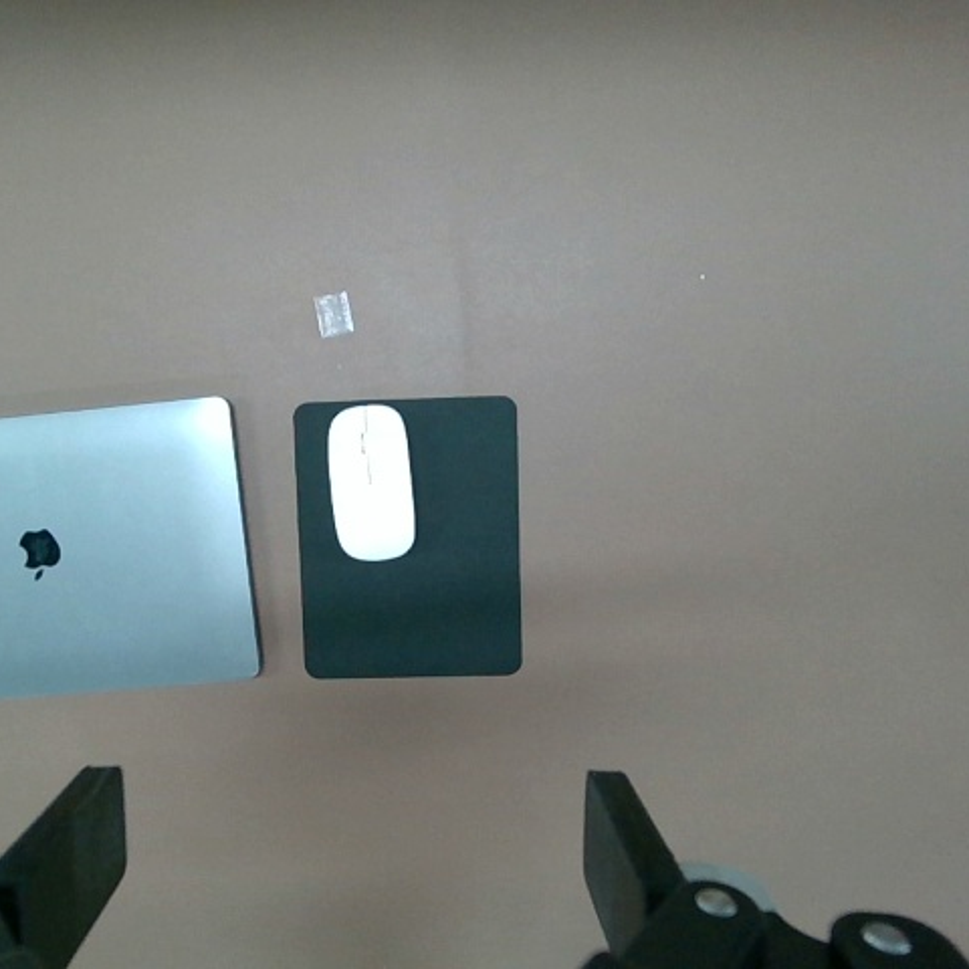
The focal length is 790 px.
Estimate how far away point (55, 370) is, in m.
0.580
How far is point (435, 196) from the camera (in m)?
0.558
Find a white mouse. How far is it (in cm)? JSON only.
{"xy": [370, 479], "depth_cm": 56.3}
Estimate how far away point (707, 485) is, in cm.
56.9
